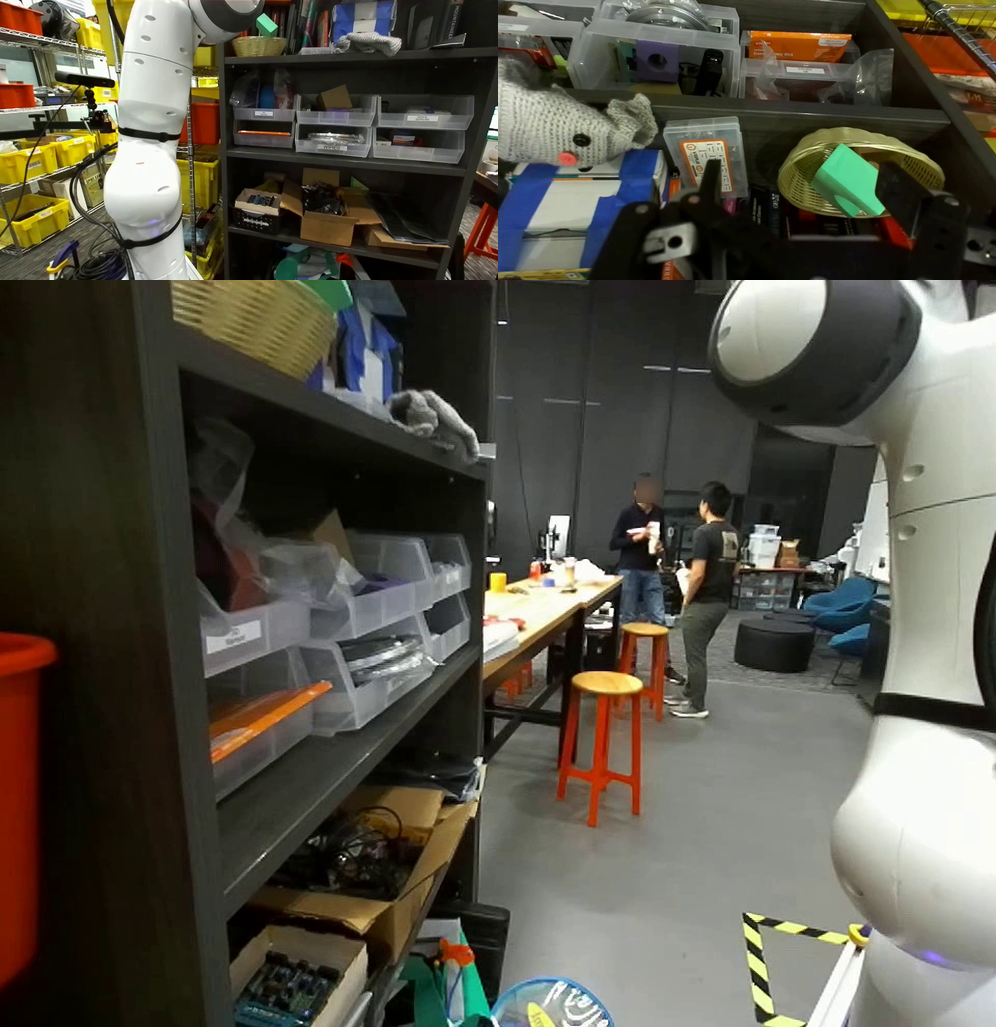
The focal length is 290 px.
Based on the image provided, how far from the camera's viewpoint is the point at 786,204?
50.6 cm

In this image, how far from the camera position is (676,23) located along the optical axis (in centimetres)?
57.0

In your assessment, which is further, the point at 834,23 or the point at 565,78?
the point at 834,23

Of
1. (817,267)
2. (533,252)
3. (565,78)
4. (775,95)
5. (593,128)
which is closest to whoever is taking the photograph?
(817,267)

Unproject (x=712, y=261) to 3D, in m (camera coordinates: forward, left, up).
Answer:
(0.097, 0.012, -0.041)

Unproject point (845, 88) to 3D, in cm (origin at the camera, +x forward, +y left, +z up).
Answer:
(55.9, -19.2, 10.0)

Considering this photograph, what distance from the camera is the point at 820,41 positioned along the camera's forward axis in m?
0.625

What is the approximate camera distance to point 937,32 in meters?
0.736

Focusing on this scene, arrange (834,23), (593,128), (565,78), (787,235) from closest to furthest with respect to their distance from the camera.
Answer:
(593,128) < (787,235) < (565,78) < (834,23)

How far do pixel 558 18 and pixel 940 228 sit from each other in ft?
2.577

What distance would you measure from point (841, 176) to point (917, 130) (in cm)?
18.4

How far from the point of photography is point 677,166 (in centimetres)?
41.8

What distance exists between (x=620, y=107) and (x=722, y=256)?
0.947ft

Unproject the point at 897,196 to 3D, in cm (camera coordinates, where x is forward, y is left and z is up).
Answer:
(14.0, -7.4, -2.8)

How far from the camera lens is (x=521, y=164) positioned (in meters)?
0.394

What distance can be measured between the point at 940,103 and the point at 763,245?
441mm

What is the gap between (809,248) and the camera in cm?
8.9

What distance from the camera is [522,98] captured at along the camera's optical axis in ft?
0.997

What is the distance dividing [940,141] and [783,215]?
0.261 meters

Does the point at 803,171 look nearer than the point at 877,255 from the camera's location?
No

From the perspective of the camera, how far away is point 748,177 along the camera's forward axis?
0.484m

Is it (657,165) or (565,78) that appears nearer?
(657,165)

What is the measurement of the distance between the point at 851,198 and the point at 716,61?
14.87 inches
